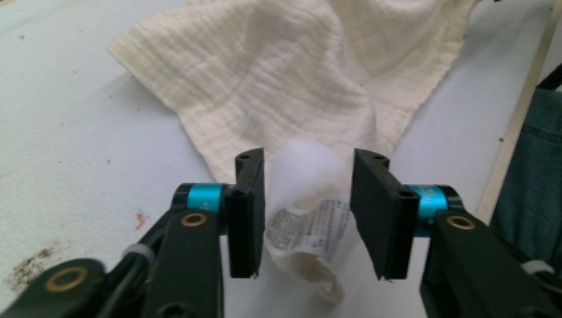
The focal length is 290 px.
> Give me the range from the camera to the point at x=78, y=227. [inches] Round it.
Roughly 6 inches.
> For the point at x=20, y=233 and the point at x=479, y=89, whose distance to the camera is larger?
The point at x=479, y=89.
> what is distance of the point at x=471, y=54 to the camera
[inches] Round it.
Roughly 9 inches.
> Taking the point at x=194, y=39 as the reference, how far behind it is the point at x=97, y=27 in depth, in inches? Round it.
Roughly 3 inches.
> What depth does the camera see the point at x=351, y=43 at, in inches? Round it.
Roughly 9 inches.
> What is the Euclidean distance between the point at x=97, y=27 and the point at x=479, y=89, in inches? Round it.
Roughly 14 inches.
> The point at x=351, y=43 is how far from the point at x=78, y=227, in inches? Round it.
Roughly 9 inches.
> Give me the direct distance from the point at x=471, y=54 to the point at x=194, y=39. [inches] Round it.
Roughly 9 inches.
